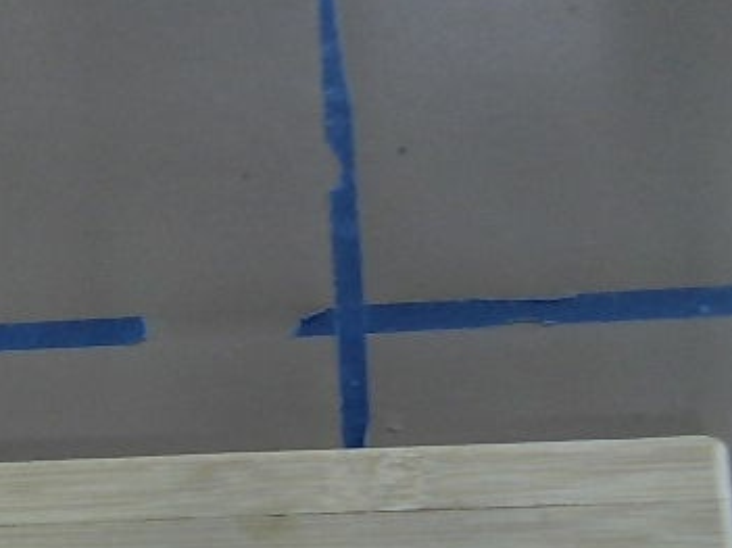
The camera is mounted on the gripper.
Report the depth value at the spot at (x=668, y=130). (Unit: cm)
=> 33.3 cm
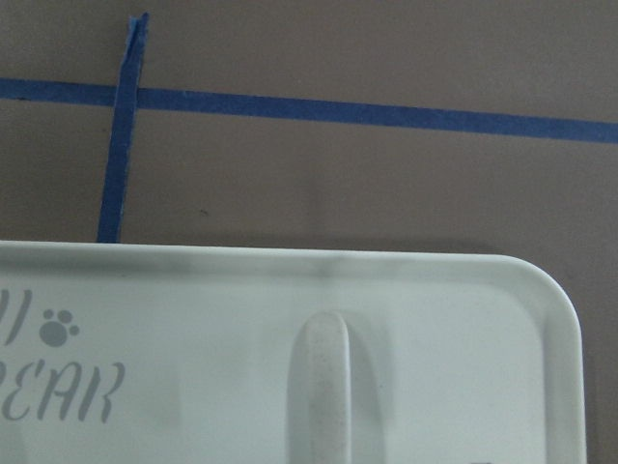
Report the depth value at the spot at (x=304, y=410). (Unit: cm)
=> 18.5 cm
